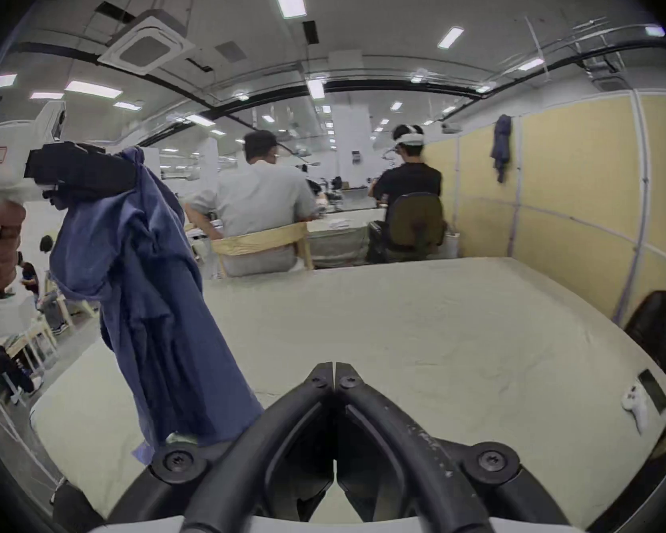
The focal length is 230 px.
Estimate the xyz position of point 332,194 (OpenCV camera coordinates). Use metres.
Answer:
(-0.011, -2.002, 6.077)

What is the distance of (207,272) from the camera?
285.3 cm

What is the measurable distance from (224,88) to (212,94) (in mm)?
380

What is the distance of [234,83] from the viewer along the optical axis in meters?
4.738

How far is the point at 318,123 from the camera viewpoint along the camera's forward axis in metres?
6.855

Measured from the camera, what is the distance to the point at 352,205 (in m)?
6.235

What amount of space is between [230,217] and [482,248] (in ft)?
6.450

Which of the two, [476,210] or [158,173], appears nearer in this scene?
[476,210]

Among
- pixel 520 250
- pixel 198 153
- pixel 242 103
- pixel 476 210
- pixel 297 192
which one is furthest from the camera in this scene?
pixel 198 153

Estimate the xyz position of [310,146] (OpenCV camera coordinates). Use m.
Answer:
(-0.805, -4.196, 7.197)

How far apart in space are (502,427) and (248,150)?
1.451m

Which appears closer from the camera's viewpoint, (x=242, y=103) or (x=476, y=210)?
(x=476, y=210)

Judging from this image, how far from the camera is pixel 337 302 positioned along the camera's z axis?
2.571 feet

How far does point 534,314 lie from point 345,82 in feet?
21.255

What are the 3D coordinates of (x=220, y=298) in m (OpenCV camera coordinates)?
(-0.491, 0.140, 0.903)

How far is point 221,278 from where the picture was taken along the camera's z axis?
44.78 inches

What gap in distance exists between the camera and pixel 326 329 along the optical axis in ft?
2.122

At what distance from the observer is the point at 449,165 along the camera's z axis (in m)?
2.202

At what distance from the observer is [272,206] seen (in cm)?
103.8

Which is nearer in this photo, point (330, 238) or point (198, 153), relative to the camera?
point (330, 238)

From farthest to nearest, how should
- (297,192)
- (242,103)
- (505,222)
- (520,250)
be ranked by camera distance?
(242,103) > (505,222) > (520,250) > (297,192)

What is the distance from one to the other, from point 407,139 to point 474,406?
4.745 ft

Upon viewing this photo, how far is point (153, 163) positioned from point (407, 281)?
7310 millimetres
